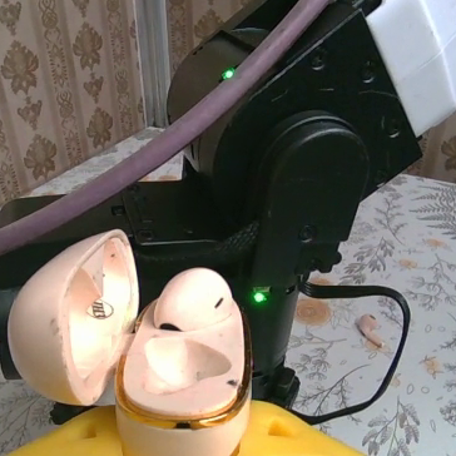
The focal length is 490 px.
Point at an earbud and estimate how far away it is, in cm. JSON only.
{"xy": [196, 300], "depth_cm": 9.5}
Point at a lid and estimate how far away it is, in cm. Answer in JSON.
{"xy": [57, 362], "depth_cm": 6.9}
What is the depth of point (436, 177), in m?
0.728
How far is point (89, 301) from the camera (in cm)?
9.5
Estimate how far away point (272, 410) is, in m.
0.083
